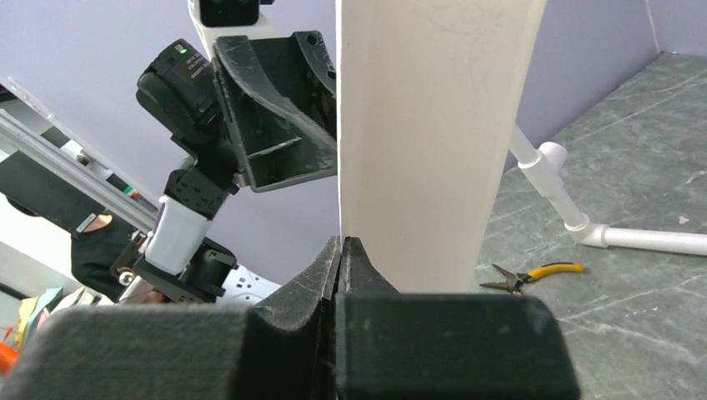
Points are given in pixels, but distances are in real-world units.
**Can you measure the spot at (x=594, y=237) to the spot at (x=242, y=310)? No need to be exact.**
60 cm.

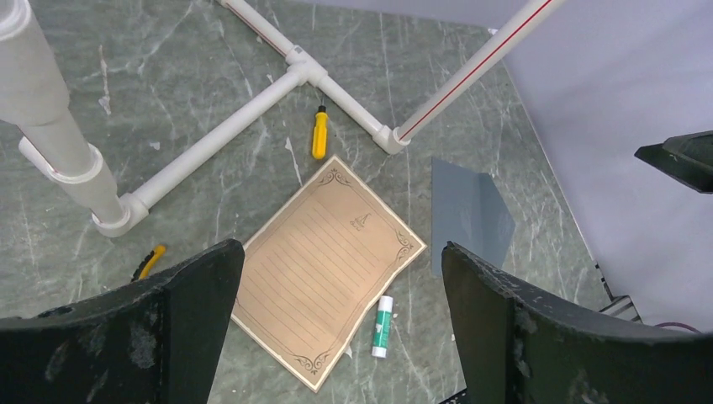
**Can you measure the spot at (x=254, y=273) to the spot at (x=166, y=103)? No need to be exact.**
26 cm.

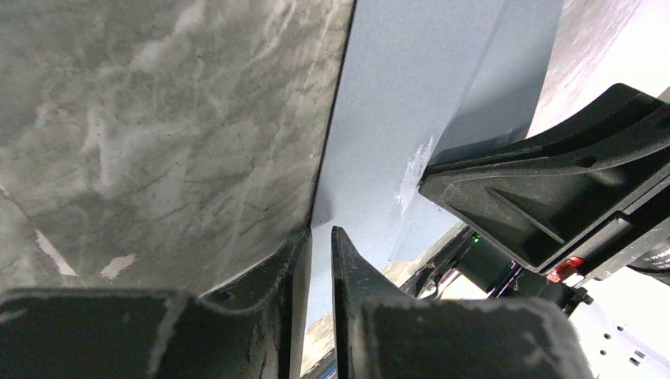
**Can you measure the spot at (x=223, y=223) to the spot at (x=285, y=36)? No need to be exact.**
6 cm.

